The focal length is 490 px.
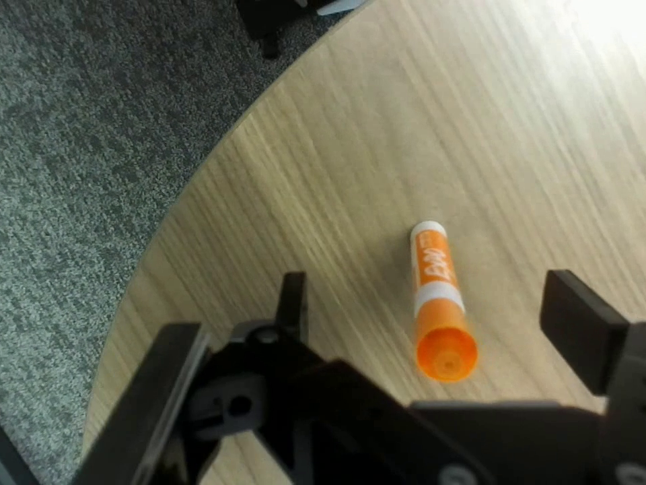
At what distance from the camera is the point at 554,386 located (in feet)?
0.873

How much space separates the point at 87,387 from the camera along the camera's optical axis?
1.309m

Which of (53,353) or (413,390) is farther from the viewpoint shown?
(53,353)

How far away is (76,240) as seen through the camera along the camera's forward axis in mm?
1180

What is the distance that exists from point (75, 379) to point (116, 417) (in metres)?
1.396

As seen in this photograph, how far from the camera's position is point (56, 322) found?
1.260 m

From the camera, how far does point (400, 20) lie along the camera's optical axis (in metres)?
0.228

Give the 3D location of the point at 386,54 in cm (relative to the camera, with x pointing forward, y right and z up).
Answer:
(23.3, 3.0, 8.9)

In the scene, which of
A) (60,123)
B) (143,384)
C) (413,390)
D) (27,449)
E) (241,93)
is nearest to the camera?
(143,384)

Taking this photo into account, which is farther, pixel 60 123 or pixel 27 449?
pixel 27 449

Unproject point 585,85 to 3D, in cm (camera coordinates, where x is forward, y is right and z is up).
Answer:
(22.0, 11.9, 7.1)

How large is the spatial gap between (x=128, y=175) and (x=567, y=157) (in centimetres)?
103.9

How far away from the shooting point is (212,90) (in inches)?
40.18

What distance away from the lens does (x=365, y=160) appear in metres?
0.250

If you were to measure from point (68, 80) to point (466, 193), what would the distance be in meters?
1.065

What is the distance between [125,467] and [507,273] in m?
0.215

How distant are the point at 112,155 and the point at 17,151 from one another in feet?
0.738

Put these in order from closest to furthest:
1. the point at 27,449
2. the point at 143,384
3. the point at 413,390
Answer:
the point at 143,384 < the point at 413,390 < the point at 27,449

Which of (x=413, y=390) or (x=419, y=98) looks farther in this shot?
(x=413, y=390)

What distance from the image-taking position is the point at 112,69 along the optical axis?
40.94 inches

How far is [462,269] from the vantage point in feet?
0.840

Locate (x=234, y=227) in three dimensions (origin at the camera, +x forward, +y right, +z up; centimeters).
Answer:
(27.5, -4.9, 0.8)

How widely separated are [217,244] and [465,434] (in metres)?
0.214
